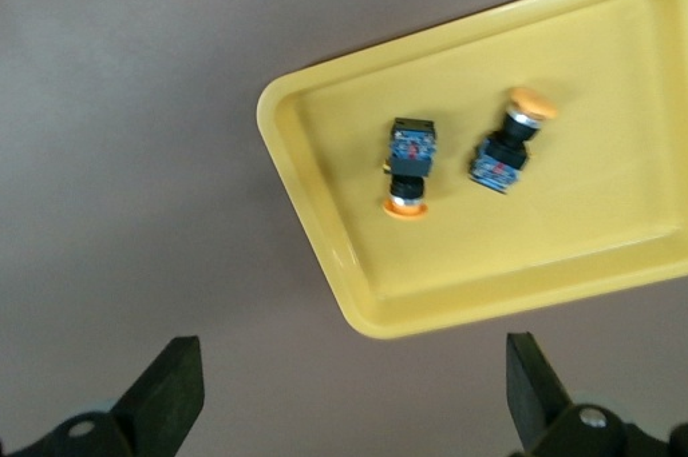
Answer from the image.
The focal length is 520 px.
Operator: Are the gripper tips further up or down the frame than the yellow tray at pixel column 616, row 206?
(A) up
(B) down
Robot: B
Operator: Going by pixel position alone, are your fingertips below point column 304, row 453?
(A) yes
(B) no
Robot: B
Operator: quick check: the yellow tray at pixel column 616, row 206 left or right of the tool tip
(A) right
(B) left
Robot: A
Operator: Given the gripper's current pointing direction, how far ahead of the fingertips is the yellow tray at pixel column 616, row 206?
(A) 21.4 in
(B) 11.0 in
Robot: B
